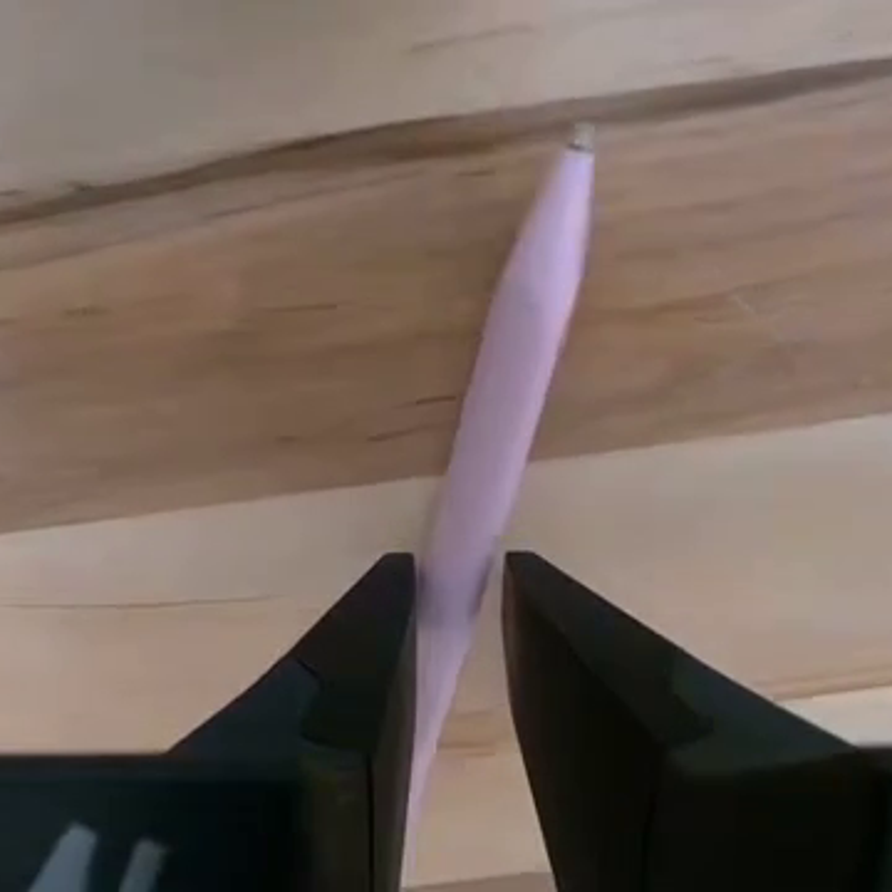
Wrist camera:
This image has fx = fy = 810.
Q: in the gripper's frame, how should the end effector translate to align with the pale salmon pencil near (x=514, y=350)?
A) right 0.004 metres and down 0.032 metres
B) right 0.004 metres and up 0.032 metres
B
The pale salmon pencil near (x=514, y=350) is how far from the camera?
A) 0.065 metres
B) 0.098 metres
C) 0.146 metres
B
